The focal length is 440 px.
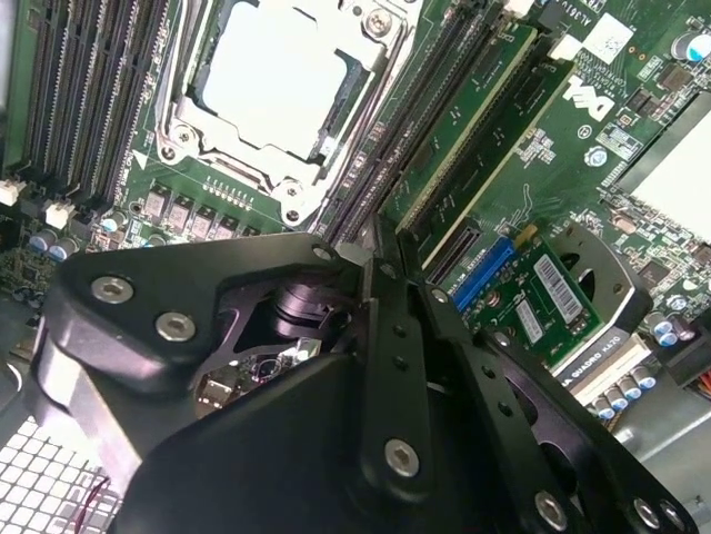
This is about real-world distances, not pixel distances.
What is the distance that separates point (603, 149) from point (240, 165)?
0.142m

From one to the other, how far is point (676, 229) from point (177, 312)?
202mm

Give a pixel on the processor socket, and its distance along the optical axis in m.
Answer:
[272,77], 0.155 m

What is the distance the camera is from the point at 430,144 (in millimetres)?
165

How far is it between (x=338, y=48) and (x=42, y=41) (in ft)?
0.353

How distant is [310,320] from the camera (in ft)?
0.382

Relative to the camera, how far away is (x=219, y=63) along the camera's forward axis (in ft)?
0.504

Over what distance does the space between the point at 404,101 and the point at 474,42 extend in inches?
1.20

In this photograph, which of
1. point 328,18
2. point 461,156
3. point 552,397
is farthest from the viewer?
point 461,156

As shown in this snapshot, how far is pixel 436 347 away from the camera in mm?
109

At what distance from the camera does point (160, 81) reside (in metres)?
0.163

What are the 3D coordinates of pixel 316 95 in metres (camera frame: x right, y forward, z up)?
(-0.014, 0.158, 0.061)

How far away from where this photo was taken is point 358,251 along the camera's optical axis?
142mm

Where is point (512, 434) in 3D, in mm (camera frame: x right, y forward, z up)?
(29, 80, -31)

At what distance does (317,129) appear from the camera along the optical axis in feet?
0.542

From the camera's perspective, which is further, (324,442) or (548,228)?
(548,228)

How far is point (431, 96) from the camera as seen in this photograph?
0.161 meters

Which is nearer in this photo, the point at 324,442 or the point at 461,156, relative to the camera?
the point at 324,442
